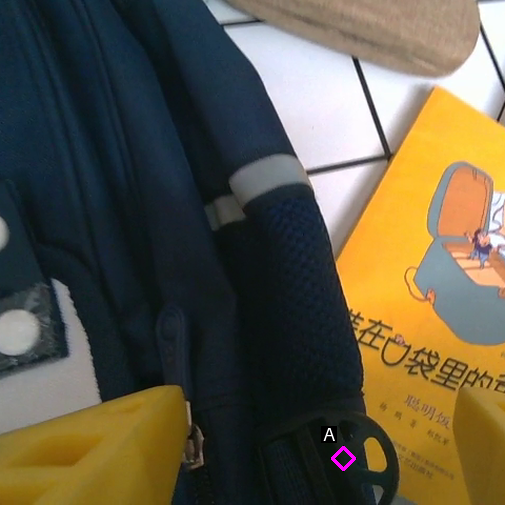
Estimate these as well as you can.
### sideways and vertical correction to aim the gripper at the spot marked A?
Right: 0.6 centimetres and down: 2.1 centimetres.

